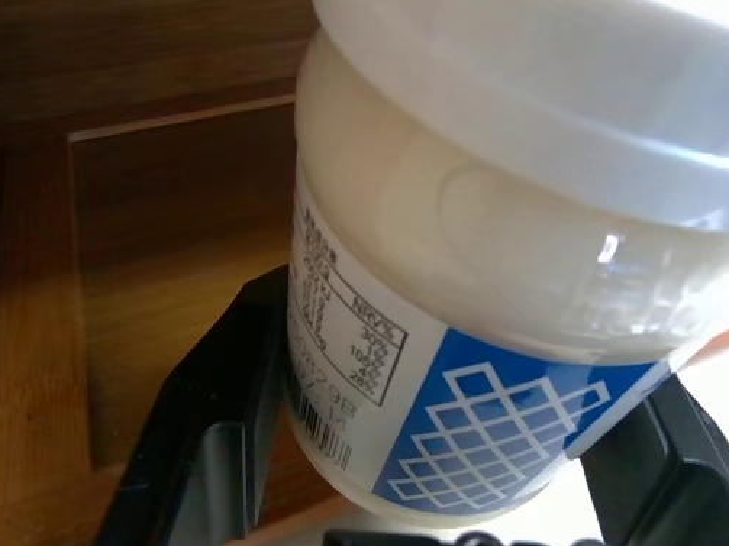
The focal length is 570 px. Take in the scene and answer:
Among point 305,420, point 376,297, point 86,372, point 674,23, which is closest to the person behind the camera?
point 674,23

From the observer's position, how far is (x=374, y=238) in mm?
56

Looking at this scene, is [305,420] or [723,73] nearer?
[723,73]

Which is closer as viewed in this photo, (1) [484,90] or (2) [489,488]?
(1) [484,90]

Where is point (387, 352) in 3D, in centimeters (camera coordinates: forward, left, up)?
(6.2, -0.3, -0.9)

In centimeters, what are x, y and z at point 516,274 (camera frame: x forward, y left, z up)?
(5.3, -1.4, 0.0)

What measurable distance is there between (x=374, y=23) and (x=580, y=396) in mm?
44

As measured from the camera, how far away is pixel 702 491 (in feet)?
0.221

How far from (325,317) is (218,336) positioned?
2.0 cm

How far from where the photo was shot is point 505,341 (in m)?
0.056

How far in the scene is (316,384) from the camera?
74mm

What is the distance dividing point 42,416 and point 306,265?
93 mm

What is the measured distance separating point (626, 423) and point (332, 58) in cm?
6.1

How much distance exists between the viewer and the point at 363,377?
0.066 meters

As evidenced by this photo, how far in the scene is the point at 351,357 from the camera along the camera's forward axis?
66 millimetres

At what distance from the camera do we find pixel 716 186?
46 mm

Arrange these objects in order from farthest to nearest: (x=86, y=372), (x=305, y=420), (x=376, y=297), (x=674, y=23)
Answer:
(x=86, y=372) > (x=305, y=420) > (x=376, y=297) > (x=674, y=23)

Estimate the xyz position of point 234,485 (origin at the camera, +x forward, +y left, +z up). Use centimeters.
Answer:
(7.4, 1.6, -2.7)

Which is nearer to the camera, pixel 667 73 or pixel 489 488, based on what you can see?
pixel 667 73

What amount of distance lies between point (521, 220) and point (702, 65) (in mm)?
19

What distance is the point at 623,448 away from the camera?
0.252ft

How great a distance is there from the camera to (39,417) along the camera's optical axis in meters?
0.127

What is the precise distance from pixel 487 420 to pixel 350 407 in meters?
0.017
